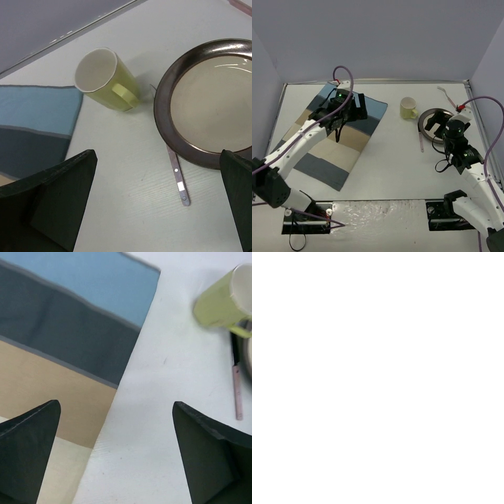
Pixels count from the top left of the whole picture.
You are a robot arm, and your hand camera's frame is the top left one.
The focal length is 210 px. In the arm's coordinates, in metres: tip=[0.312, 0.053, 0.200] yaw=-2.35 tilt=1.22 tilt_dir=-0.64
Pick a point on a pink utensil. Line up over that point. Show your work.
Pink utensil: at (178, 180)
Where the gripper would land: (202, 177)
Gap right in the picture ≈ -0.039 m
Gap up in the picture ≈ -0.005 m
Picture right, in the arm's axes = (cos(yaw), sin(yaw)) = (cos(-2.35), sin(-2.35)) = (-0.703, -0.711)
Picture up, in the arm's axes = (-sin(yaw), cos(yaw)) = (0.711, -0.703)
Move = gap right × picture right + gap up × picture up = -0.039 × (-0.703, -0.711) + (-0.005) × (0.711, -0.703) = (0.024, 0.031) m
Goal = tip + move = (0.312, 0.053) + (0.024, 0.031) = (0.336, 0.084) m
Length of the move = √(0.024² + 0.031²) = 0.039 m
Lined up before the move (within 0.02 m)? 0.039 ≥ 0.02, so no
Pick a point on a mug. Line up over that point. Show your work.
Mug: at (102, 78)
Where the gripper would land: (202, 177)
Gap right in the picture ≈ -0.131 m
Gap up in the picture ≈ 0.150 m
Picture right, in the arm's axes = (cos(yaw), sin(yaw)) = (cos(-2.35), sin(-2.35)) = (-0.703, -0.711)
Picture up, in the arm's axes = (-sin(yaw), cos(yaw)) = (0.711, -0.703)
Move = gap right × picture right + gap up × picture up = -0.131 × (-0.703, -0.711) + 0.150 × (0.711, -0.703) = (0.199, -0.012) m
Goal = tip + move = (0.312, 0.053) + (0.199, -0.012) = (0.511, 0.041) m
Length of the move = √(0.199² + (-0.012)²) = 0.199 m
Lined up before the move (within 0.02 m)? 0.199 ≥ 0.02, so no
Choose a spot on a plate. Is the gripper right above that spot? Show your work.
Plate: at (229, 99)
Where the gripper would land: (202, 177)
Gap right in the picture ≈ 0.055 m
Gap up in the picture ≈ 0.125 m
Picture right, in the arm's axes = (cos(yaw), sin(yaw)) = (cos(-2.35), sin(-2.35)) = (-0.703, -0.711)
Picture up, in the arm's axes = (-sin(yaw), cos(yaw)) = (0.711, -0.703)
Move = gap right × picture right + gap up × picture up = 0.055 × (-0.703, -0.711) + 0.125 × (0.711, -0.703) = (0.050, -0.127) m
Goal = tip + move = (0.312, 0.053) + (0.050, -0.127) = (0.362, -0.074) m
Length of the move = √(0.050² + (-0.127)²) = 0.136 m
Lined up (within 0.02 m)? 0.136 ≥ 0.02, so no
